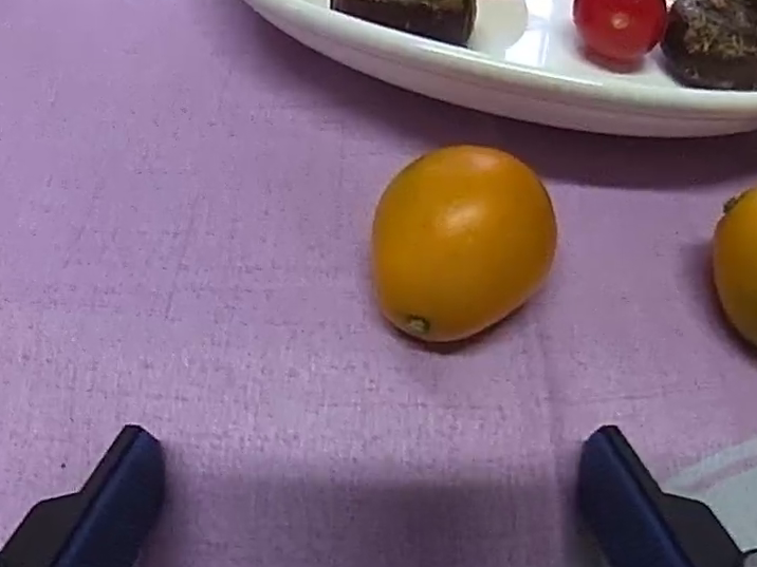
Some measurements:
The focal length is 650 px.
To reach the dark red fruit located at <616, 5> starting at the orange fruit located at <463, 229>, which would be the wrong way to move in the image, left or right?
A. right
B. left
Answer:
B. left
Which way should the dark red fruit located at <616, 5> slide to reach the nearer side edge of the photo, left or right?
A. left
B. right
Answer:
B. right
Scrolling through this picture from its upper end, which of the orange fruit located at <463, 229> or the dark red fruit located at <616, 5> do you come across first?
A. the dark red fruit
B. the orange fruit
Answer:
A. the dark red fruit
